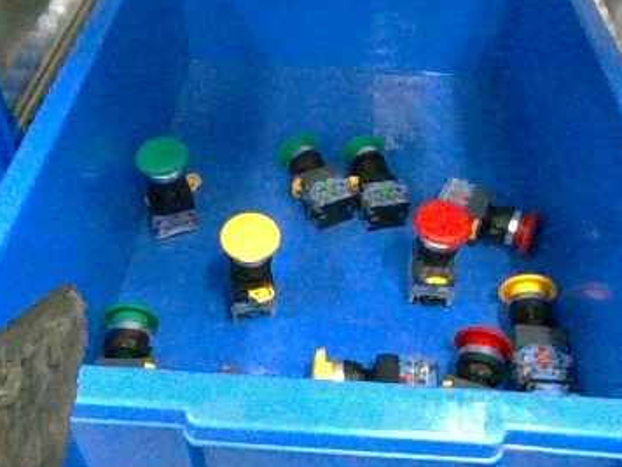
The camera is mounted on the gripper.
right shift needed to reach the red button near (441, 226)?
yes
Relative to the hand, does the yellow button near (250, 238) fall on the left or right?
left
Would a 100 millimetres advance of the TCP along its approach vector fall short of the yellow button near (250, 238)?
yes
Robot self-check: advance 200 millimetres in gripper direction; still short of the red button near (441, 226)?
yes
